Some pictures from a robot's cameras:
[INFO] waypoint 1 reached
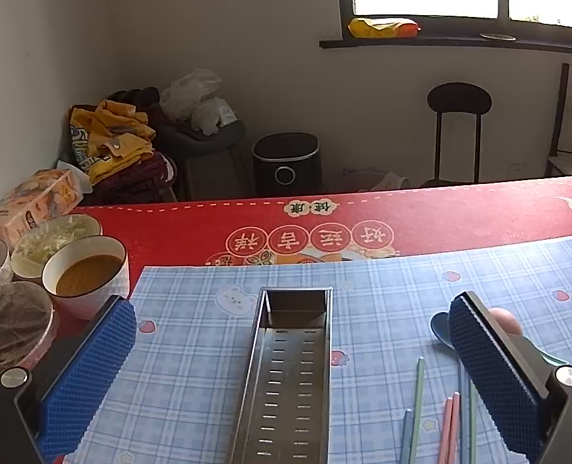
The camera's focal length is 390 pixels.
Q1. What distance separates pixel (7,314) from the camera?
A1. Somewhere near 43.9 cm.

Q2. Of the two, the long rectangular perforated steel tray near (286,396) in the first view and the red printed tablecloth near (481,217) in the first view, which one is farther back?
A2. The red printed tablecloth, I'd say.

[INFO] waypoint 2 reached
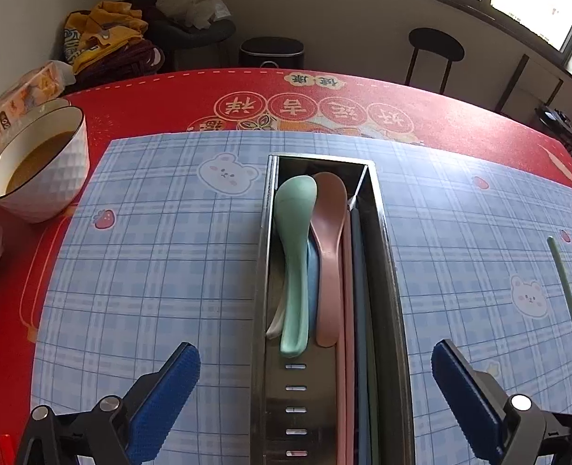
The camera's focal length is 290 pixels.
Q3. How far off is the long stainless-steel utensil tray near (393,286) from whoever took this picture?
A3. It's 18.3 cm away.

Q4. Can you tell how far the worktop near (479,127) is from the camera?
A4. 42.3 cm or so.

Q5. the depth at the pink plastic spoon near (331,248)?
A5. Looks like 22.1 cm.

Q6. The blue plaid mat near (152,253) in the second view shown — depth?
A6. Depth: 23.2 cm.

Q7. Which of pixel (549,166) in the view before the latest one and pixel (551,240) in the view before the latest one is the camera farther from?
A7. The more distant is pixel (549,166) in the view before the latest one.

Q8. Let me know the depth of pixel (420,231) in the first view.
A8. 64.5 cm from the camera.

